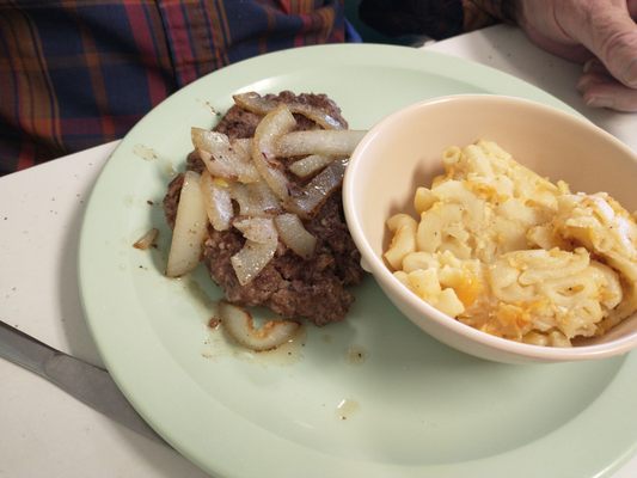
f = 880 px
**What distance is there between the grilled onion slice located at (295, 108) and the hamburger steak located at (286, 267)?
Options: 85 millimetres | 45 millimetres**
85 millimetres

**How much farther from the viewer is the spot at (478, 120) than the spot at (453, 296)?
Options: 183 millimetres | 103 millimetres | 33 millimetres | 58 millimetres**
58 millimetres

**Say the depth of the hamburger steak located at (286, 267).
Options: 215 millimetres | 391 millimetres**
391 millimetres

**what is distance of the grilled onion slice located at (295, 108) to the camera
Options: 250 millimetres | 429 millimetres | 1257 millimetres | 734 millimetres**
429 millimetres

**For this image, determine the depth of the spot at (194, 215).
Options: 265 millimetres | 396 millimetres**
396 millimetres

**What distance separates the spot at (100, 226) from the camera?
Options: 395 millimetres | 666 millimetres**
395 millimetres

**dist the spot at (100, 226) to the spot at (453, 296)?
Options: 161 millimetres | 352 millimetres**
161 millimetres

